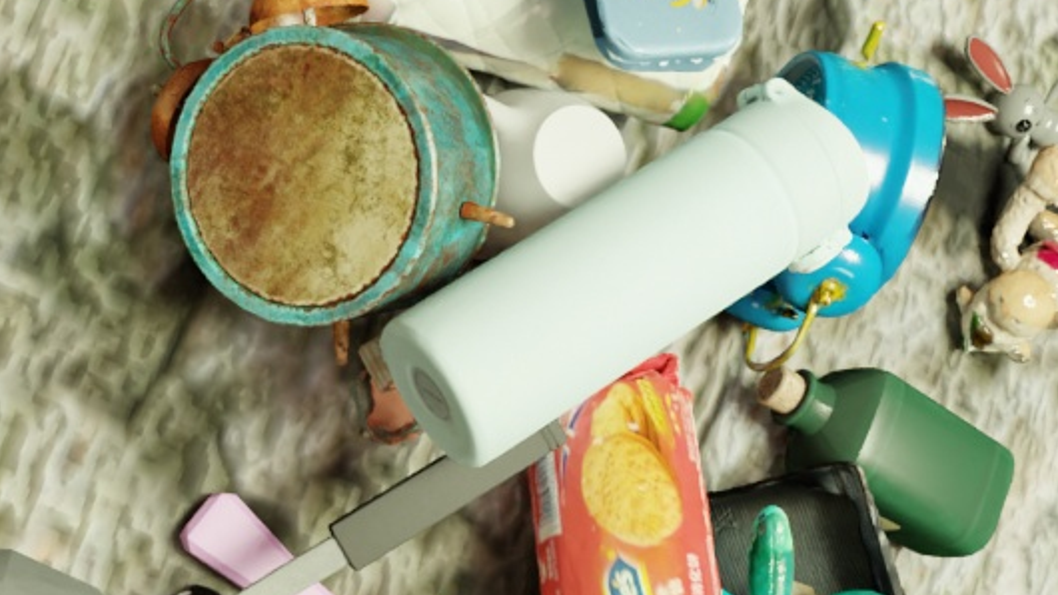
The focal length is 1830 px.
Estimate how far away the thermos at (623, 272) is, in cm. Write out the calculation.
Edge pixels: (413, 414), (852, 133)
Actual size across the line of sight ~ 20.5 cm
Size in the image = sqrt((852 - 413)**2 + (414 - 133)**2) = 521 px
Depth = focal length * actual size / size in the image = 1830 * 20.5 / 521 = 72.0 cm
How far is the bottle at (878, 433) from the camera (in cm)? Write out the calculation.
Edge pixels: (765, 374), (997, 528)
Actual size across the line of sight ~ 13.3 cm
Size in the image = sqrt((997 - 765)**2 + (528 - 374)**2) = 278 px
Depth = focal length * actual size / size in the image = 1830 * 13.3 / 278 = 87.6 cm
